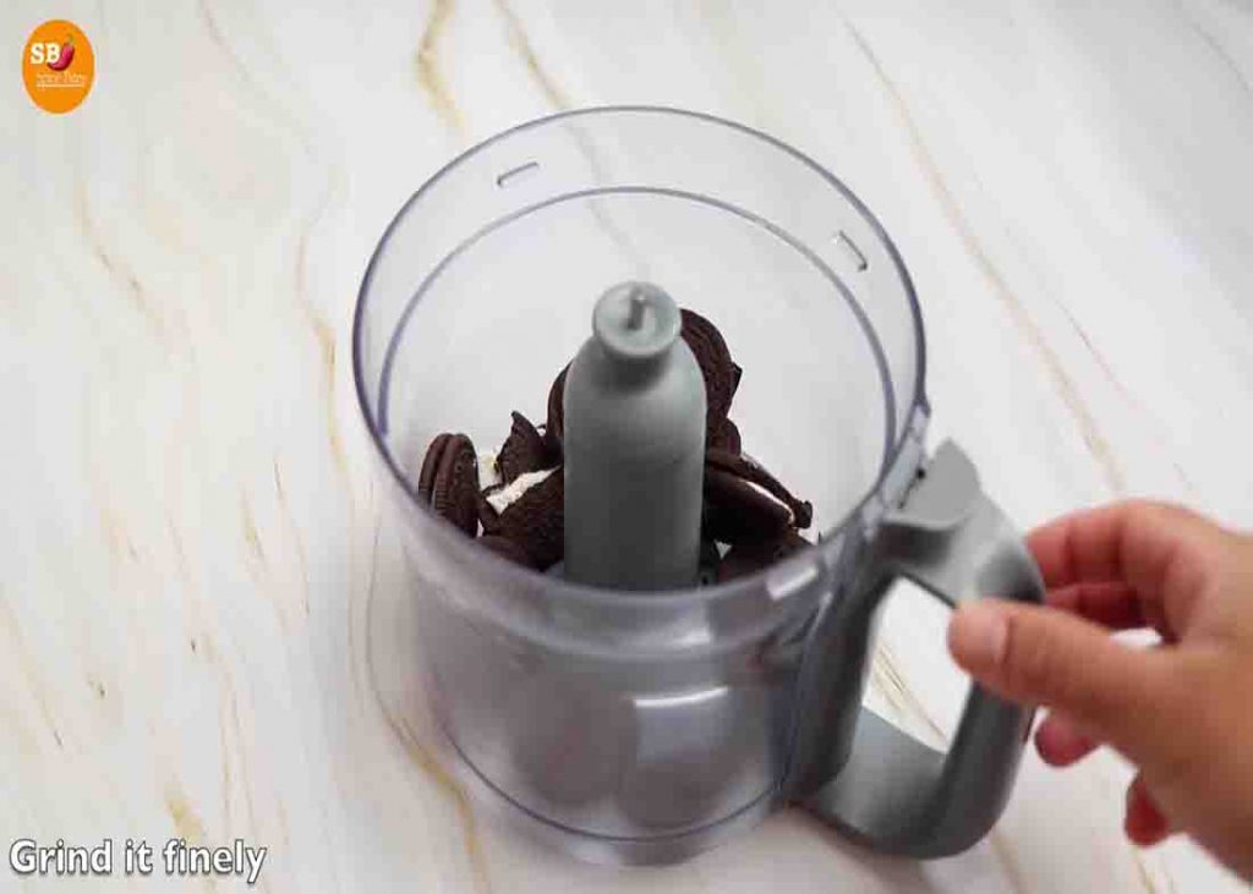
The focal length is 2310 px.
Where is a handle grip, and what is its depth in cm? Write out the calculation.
Pixel: (990, 728)
Endpoints: (915, 855), (963, 454)
Span in the image = √((963 - 915)² + (855 - 454)²) = 404 px
Physical span ≈ 11.6 cm
Depth = focal length × physical span / span in the image = 2310 × 11.6 / 404 = 66.3 cm
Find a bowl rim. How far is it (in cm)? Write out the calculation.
Pixel: (618, 594)
Endpoints: (357, 405), (924, 384)
Span in the image = √((924 - 357)² + (405 - 384)²) = 567 px
Physical span ≈ 15.8 cm
Depth = focal length × physical span / span in the image = 2310 × 15.8 / 567 = 64.4 cm
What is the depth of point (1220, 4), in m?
0.924
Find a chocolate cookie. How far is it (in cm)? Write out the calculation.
Pixel: (711, 363)
Endpoints: (694, 311), (726, 417)
Span in the image = √((726 - 694)² + (417 - 311)²) = 111 px
Physical span ≈ 3.6 cm
Depth = focal length × physical span / span in the image = 2310 × 3.6 / 111 = 74.9 cm
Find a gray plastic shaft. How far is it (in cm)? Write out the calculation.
Pixel: (634, 448)
Endpoints: (632, 587), (636, 281)
Span in the image = √((636 - 632)² + (587 - 281)²) = 306 px
Physical span ≈ 8.9 cm
Depth = focal length × physical span / span in the image = 2310 × 8.9 / 306 = 67.2 cm
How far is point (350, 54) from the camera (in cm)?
91.1
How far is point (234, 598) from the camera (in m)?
0.773
